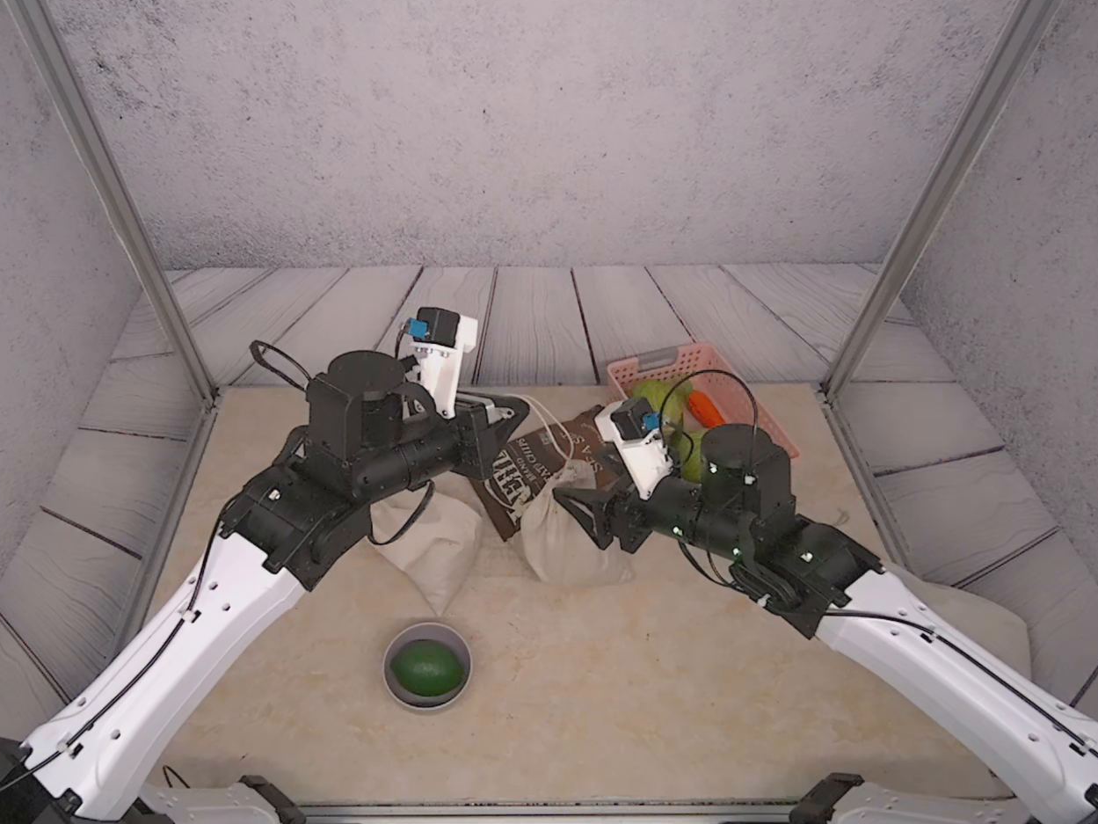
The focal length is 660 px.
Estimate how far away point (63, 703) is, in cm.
85.8
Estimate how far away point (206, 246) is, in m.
1.05
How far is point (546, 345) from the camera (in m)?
1.20
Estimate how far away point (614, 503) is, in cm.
62.6
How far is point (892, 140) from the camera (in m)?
0.92
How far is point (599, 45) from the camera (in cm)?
83.8
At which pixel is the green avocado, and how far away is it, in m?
(431, 667), 0.827 m
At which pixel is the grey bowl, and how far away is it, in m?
(431, 666), 0.827 m
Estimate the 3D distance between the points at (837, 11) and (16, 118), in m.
1.00
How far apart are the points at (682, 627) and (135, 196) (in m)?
1.01
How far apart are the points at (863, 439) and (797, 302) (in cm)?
29.2
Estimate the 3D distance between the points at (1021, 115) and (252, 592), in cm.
104.8
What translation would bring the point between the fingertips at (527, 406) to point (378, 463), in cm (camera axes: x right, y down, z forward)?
-12.6, 5.0, -11.8
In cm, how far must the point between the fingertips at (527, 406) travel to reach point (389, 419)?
19.0
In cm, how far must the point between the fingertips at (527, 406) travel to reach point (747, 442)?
20.2
